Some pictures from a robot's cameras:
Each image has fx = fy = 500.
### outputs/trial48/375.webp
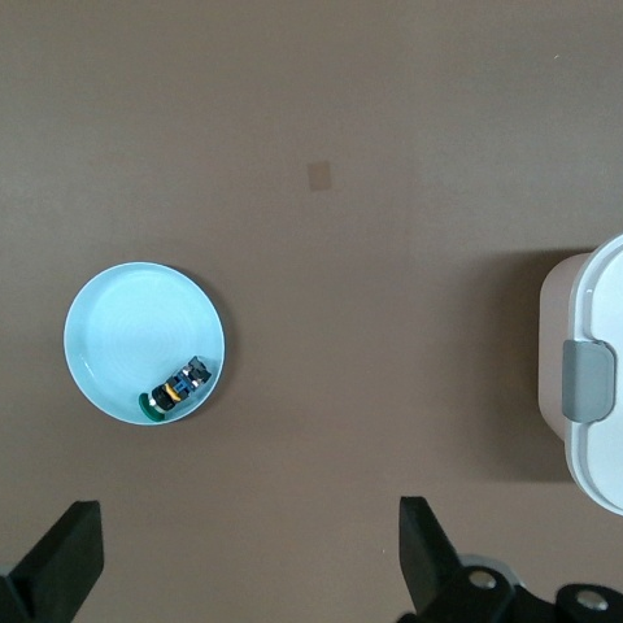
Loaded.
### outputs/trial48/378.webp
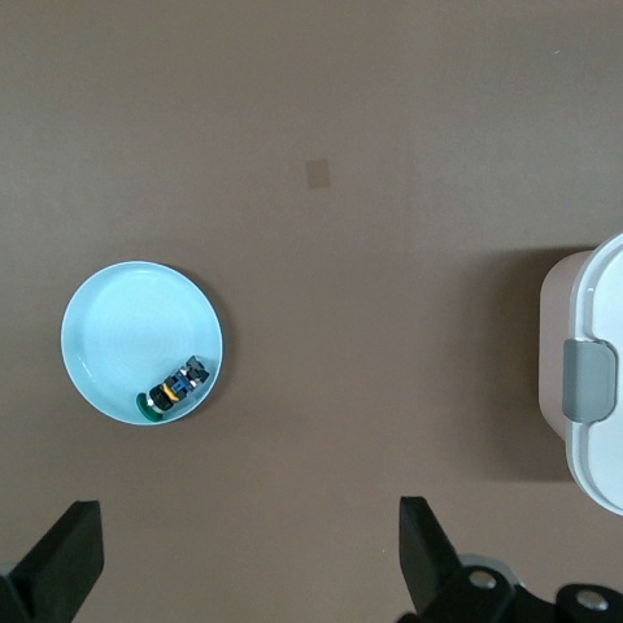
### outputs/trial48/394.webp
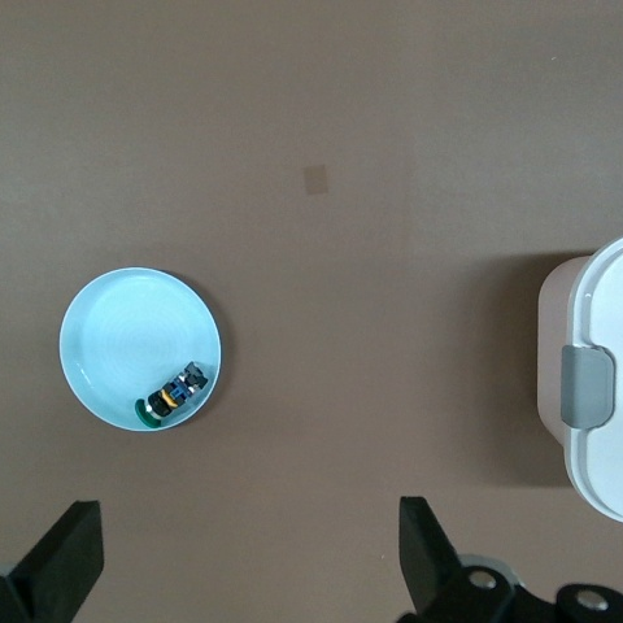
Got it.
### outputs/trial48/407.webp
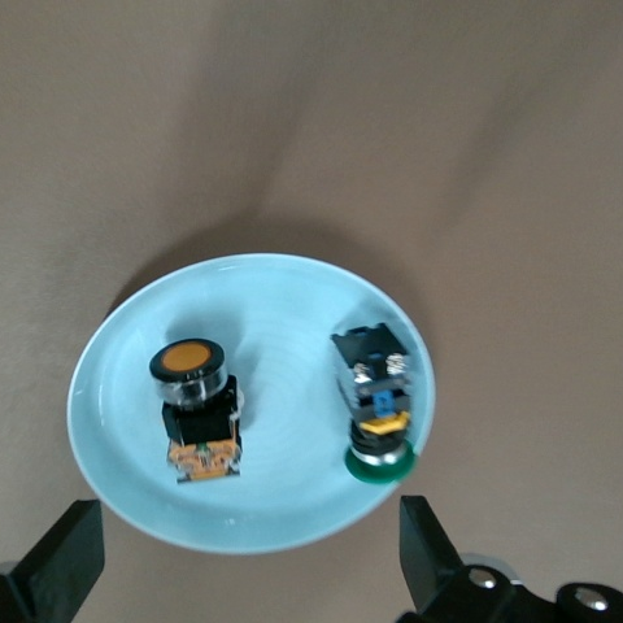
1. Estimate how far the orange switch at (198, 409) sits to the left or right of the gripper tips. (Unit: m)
0.030m to the left
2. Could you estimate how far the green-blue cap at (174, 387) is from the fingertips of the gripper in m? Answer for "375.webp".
0.392m
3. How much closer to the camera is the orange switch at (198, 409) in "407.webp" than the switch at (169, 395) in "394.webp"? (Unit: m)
0.305m
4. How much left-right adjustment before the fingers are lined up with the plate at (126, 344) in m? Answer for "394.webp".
0.173m to the left
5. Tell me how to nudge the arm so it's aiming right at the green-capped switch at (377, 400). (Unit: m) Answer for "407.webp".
0.053m to the right and 0.017m up
